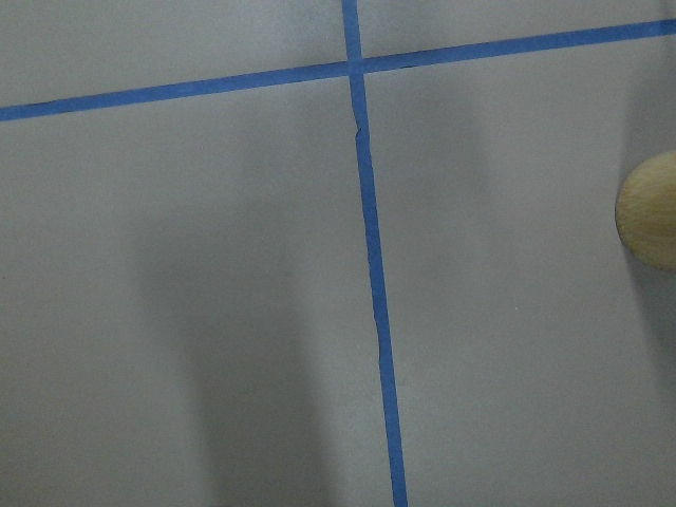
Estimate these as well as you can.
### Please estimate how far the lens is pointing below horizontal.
85 deg

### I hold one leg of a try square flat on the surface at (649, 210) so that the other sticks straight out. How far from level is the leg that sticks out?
1 deg

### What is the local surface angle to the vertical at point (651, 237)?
0 deg

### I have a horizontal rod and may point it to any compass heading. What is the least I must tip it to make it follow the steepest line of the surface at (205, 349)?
0 deg

